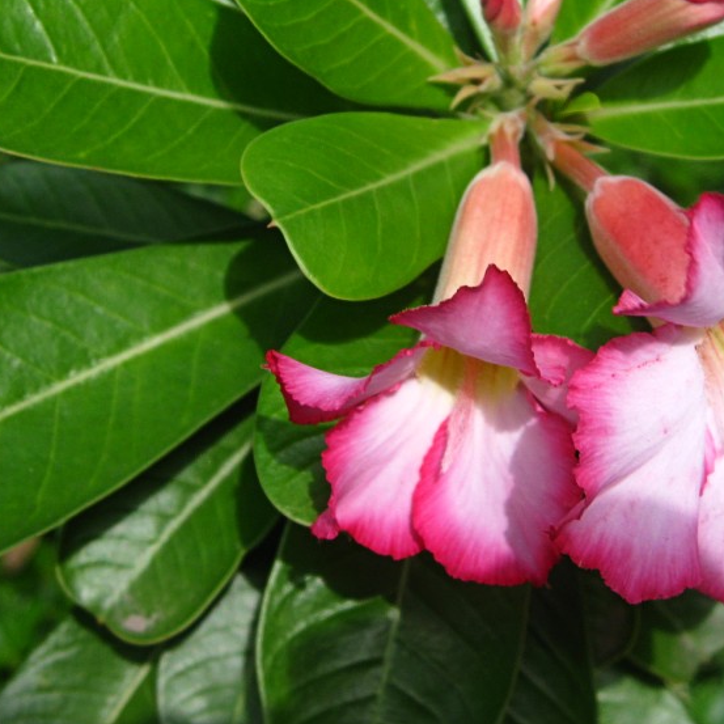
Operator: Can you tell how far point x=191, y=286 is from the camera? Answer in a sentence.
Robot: Point x=191, y=286 has a depth from the camera of 8.9 inches.
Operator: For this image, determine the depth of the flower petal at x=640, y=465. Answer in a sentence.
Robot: The flower petal at x=640, y=465 has a depth from the camera of 6.9 inches.
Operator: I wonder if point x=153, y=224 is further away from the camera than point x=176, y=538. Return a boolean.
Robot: true
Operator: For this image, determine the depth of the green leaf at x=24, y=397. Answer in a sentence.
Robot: Measured from the camera, the green leaf at x=24, y=397 is 8.2 inches away.
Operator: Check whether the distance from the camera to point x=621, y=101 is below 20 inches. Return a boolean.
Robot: true
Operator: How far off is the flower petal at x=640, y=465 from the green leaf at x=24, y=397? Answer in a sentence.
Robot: The distance from the green leaf at x=24, y=397 to the flower petal at x=640, y=465 is 3.4 inches.
